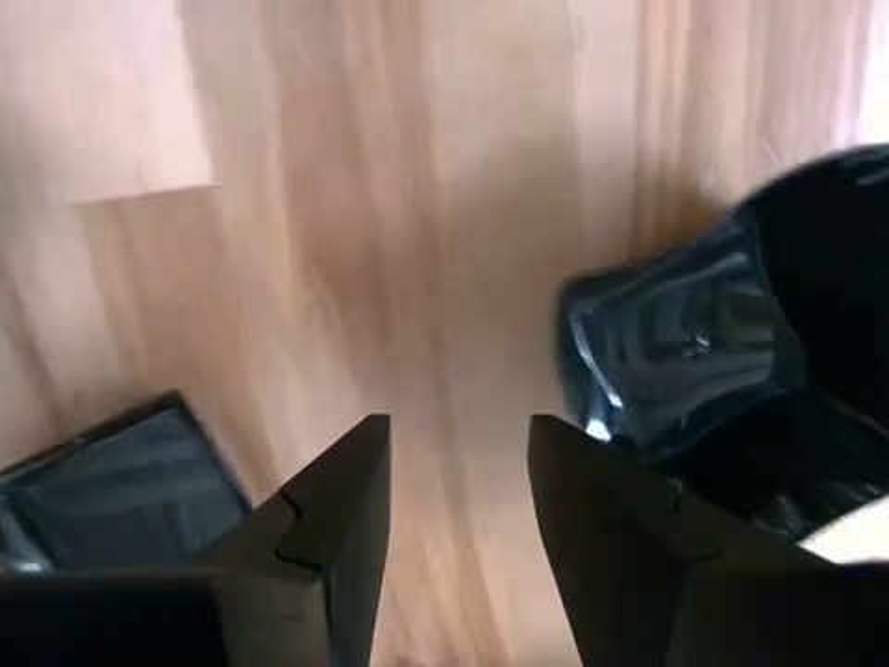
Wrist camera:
### If this photo were cropped to just its right half, would most of the small square plate located at (x=104, y=484) survive the crop?
no

### The wavy plate located at (x=771, y=325) would end up on which side, left or right, if the picture were turned through 360°?
right

